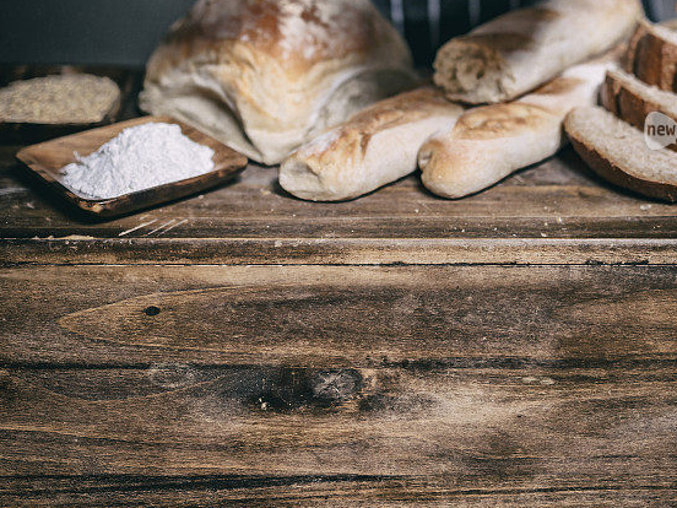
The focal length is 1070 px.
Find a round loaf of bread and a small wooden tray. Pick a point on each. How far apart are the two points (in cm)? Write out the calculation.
Round loaf of bread: pixel (275, 59), depth: about 89.0 cm
Small wooden tray: pixel (134, 200), depth: about 80.0 cm
Gap across the image: about 14.5 cm
Depth gap = 89.0 - 80.0 = 9.0 cm
Straight-line distance = sqrt(gap across the image^2 + depth gap^2) = sqrt(14.5^2 + 9.0^2) = 17.1 cm
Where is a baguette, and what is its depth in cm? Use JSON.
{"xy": [534, 44], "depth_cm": 91.5}
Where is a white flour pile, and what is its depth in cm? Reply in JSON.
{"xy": [137, 162], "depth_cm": 82.6}
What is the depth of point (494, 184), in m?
0.865
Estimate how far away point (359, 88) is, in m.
0.933
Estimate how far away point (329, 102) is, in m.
0.917
